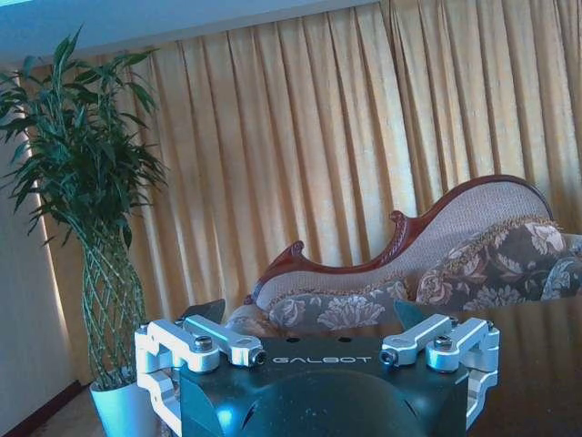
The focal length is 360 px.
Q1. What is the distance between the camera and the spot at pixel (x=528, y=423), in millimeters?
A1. 419mm

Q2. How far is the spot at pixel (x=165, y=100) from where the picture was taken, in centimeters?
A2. 250.7cm

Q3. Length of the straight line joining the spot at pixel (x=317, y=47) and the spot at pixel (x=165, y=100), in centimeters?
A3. 112.3cm

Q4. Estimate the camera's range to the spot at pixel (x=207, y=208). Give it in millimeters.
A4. 2541mm

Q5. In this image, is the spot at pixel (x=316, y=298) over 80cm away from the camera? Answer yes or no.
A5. yes

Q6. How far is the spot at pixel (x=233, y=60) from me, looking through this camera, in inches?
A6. 97.3in

